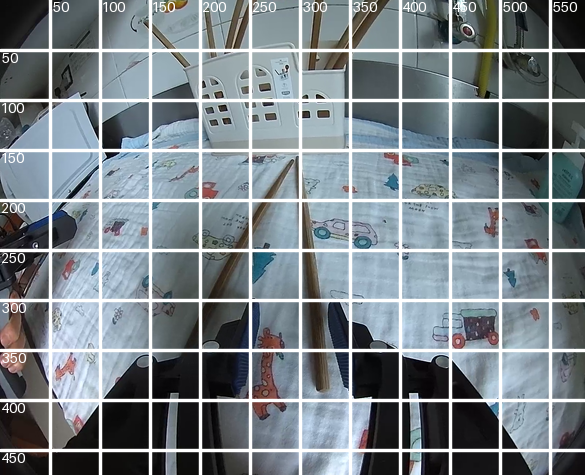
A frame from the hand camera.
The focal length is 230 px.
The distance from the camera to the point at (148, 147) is 40.2 cm.
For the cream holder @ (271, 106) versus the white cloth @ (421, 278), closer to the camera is the white cloth.
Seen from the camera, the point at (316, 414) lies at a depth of 9.5 cm.
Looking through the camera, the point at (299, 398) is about 10.2 cm away.
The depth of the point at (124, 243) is 20.0 cm.
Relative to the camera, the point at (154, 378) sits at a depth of 5.7 cm.
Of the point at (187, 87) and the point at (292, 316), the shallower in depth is the point at (292, 316).
